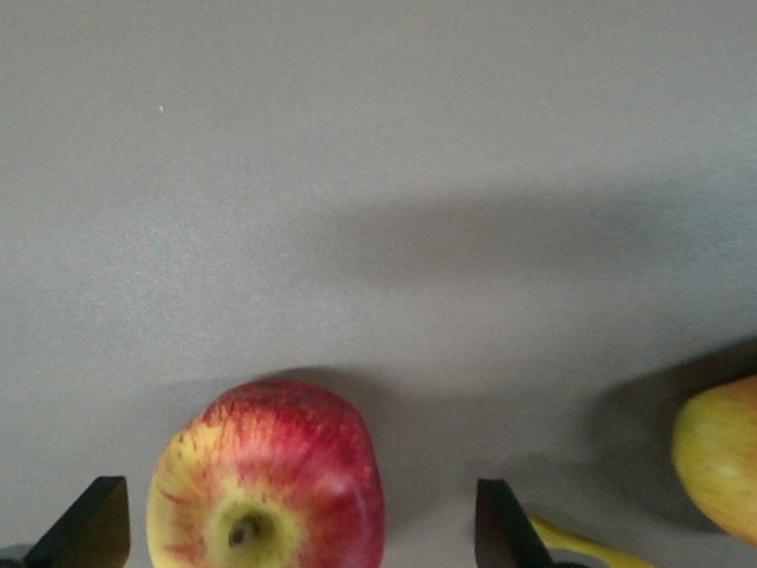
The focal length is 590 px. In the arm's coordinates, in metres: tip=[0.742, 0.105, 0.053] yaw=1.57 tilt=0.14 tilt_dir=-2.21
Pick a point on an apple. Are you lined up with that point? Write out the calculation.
Apple: pixel (266, 529)
Spot straight below the gripper: (302, 511)
Gap right in the picture ≈ -0.009 m
Gap up in the picture ≈ -0.003 m
Picture right, in the arm's axes = (cos(yaw), sin(yaw)) = (cos(1.57), sin(1.57)) = (0.001, 1.000)
Picture up, in the arm's axes = (-sin(yaw), cos(yaw)) = (-1.000, 0.001)
Move = gap right · picture right + gap up · picture up = -0.009 · (0.001, 1.000) + (-0.003) · (-1.000, 0.001) = (0.003, -0.009) m
Target = tip + move = (0.742, 0.105) + (0.003, -0.009) = (0.745, 0.096) m
Length of the move = √(0.003² + (-0.009)²) = 0.009 m
Lined up (within 0.02 m)? 0.009 < 0.02, so yes
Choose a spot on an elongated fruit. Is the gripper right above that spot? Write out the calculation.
Elongated fruit: pixel (754, 458)
Spot straight below the gripper: (302, 511)
Gap right in the picture ≈ 0.125 m
Gap up in the picture ≈ 0.013 m
Picture right, in the arm's axes = (cos(yaw), sin(yaw)) = (cos(1.57), sin(1.57)) = (0.001, 1.000)
Picture up, in the arm's axes = (-sin(yaw), cos(yaw)) = (-1.000, 0.001)
Move = gap right · picture right + gap up · picture up = 0.125 · (0.001, 1.000) + 0.013 · (-1.000, 0.001) = (-0.013, 0.125) m
Target = tip + move = (0.742, 0.105) + (-0.013, 0.125) = (0.729, 0.230) m
Length of the move = √((-0.013)² + 0.125²) = 0.126 m
Lined up (within 0.02 m)? 0.126 ≥ 0.02, so no
